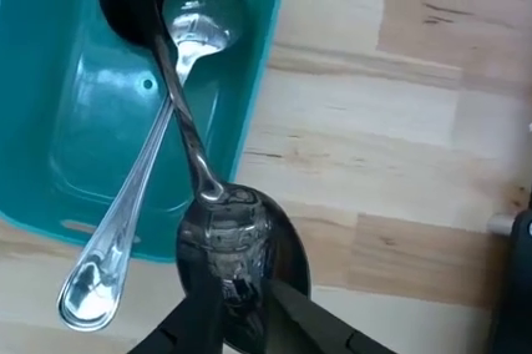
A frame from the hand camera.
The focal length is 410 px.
How far laterally do the gripper fingers have to travel to be aligned with the shiny metal spoon at (202, 23) (cm)?
Answer: 1.3 to the left
Up or down relative to the camera picture to get the arm pointing at the shiny metal spoon at (202, 23)?
Answer: up
Estimate depth: the shiny metal spoon at (202, 23). Give it in cm. Number only.
Answer: 18.1
